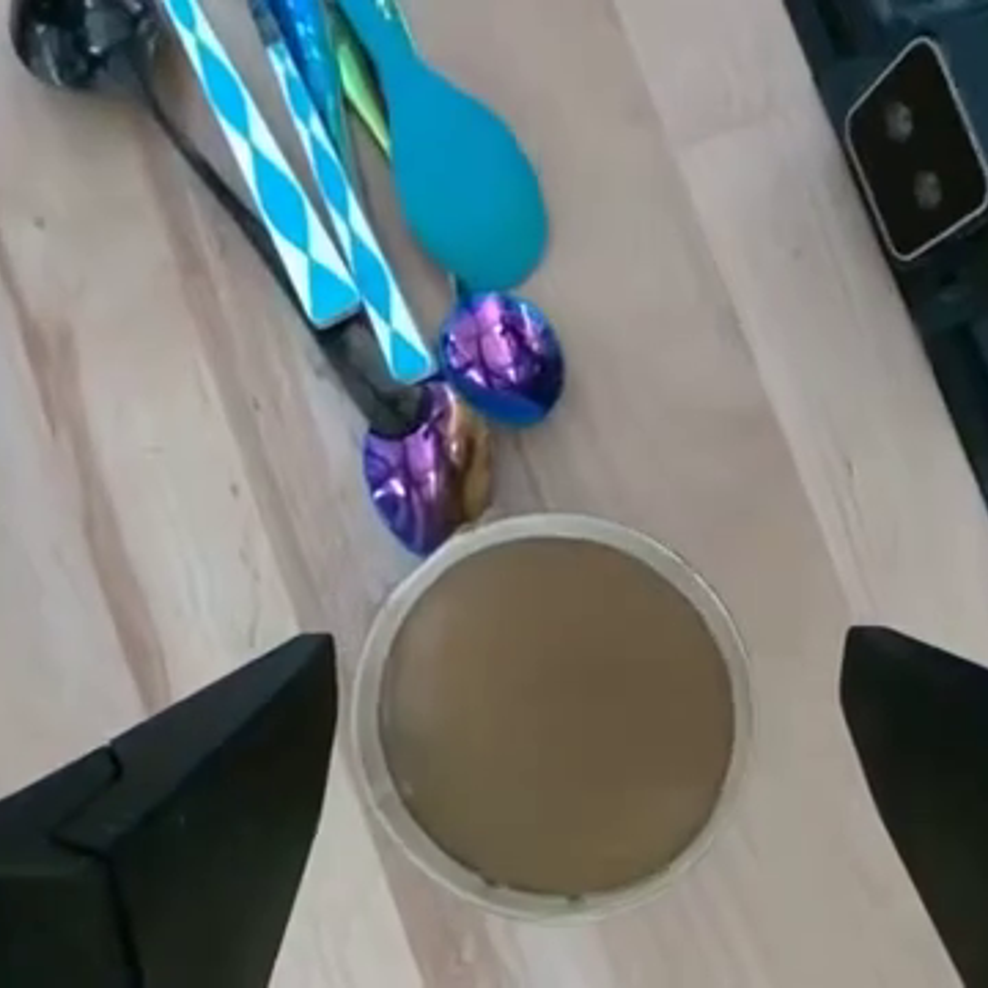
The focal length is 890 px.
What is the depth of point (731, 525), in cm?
23.7
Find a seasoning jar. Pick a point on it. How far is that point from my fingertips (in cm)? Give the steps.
Where the fingertips would meet: pixel (583, 657), depth ≈ 11.0 cm
Seasoning jar: pixel (553, 706), depth ≈ 12.1 cm
Ahead = object depth − fingertip depth = 12.1 − 11.0 = 1.1 cm
Right of the fingertips ≈ -0.3 cm
Down from the fingertips ≈ 0.9 cm
Distance = √(ahead² + right² + down²) = √(1.1² + (-0.3)² + 0.9²) = 1.5 cm
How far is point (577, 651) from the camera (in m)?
0.12
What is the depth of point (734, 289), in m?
0.24
